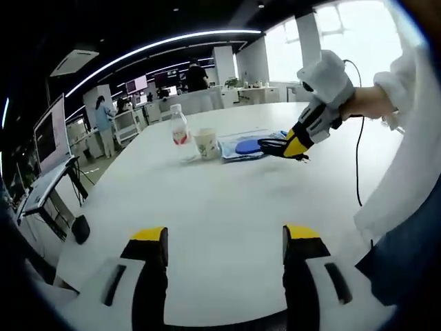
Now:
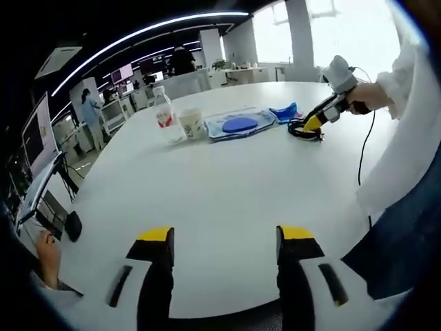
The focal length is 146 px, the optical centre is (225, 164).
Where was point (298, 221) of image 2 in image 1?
hidden
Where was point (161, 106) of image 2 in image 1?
[177, 124]
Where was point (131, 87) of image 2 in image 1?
[145, 99]
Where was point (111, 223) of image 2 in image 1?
[120, 231]
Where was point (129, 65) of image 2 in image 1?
[144, 76]
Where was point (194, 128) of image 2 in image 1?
[208, 148]
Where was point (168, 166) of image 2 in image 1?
[181, 183]
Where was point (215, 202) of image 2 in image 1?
[226, 220]
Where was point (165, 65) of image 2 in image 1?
[179, 79]
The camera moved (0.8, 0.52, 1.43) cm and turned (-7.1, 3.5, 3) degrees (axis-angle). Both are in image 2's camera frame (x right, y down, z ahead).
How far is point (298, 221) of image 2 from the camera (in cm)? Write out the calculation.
In image 1: hidden, so can't triangulate
Depth ≈ 18.6 cm
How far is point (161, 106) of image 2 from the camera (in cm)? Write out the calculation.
In image 1: (177, 124)
Lens distortion: too large to triangulate
Depth ≈ 33.8 cm
